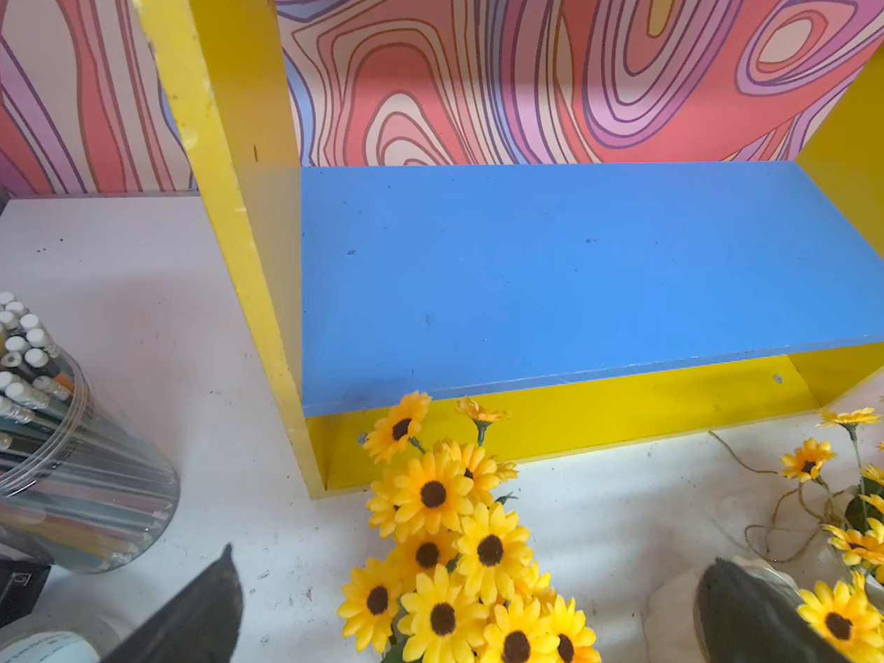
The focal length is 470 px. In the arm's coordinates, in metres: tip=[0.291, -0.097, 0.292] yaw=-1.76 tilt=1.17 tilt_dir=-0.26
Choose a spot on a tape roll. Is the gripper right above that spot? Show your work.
Tape roll: at (33, 658)
Going straight down, the gripper lands at: (417, 662)
Offset right in the picture: about -0.220 m
Offset up in the picture: about 0.014 m
Picture right, in the arm's axes = (cos(yaw), sin(yaw)) = (cos(-1.76), sin(-1.76)) = (-0.188, -0.982)
Picture up, in the arm's axes = (-sin(yaw), cos(yaw)) = (0.982, -0.188)
Move = offset right * picture right + offset up * picture up = -0.220 * (-0.188, -0.982) + 0.014 * (0.982, -0.188) = (0.055, 0.213) m
Target = tip + move = (0.291, -0.097) + (0.055, 0.213) = (0.346, 0.116) m
Length of the move = sqrt(0.055^2 + 0.213^2) = 0.220 m
Lined up (within 0.02 m)? 0.220 >= 0.02, so no
